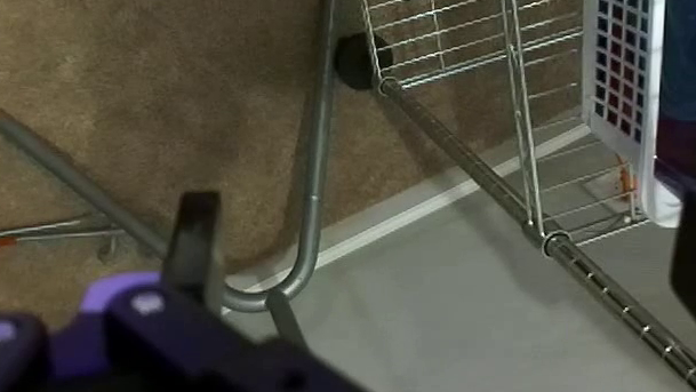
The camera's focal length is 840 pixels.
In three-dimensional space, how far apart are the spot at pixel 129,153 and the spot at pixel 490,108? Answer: 63 cm
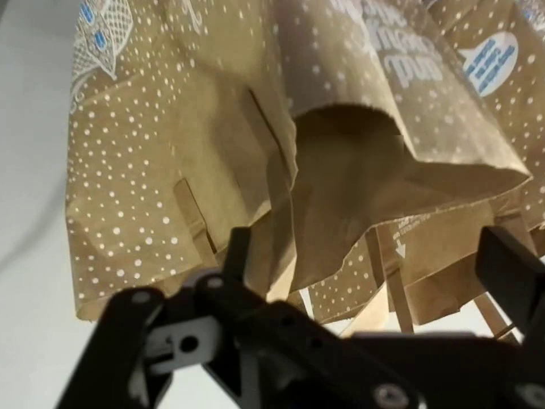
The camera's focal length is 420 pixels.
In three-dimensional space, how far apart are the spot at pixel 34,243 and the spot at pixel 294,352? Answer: 73 cm
